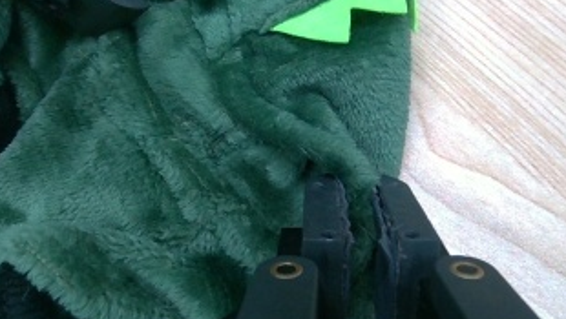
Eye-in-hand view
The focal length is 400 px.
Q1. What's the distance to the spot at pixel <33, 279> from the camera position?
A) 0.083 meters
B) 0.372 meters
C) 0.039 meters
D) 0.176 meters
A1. A)

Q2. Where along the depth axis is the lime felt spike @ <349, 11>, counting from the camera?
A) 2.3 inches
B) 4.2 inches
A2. B)

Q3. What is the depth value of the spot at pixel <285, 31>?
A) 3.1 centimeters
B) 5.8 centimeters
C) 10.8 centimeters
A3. C)

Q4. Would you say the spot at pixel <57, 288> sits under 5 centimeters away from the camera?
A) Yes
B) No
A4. B)

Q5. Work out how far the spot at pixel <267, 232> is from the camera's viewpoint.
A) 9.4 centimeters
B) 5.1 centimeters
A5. A)

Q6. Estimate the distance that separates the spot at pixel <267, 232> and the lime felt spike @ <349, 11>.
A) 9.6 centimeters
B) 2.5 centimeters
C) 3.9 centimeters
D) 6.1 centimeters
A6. D)

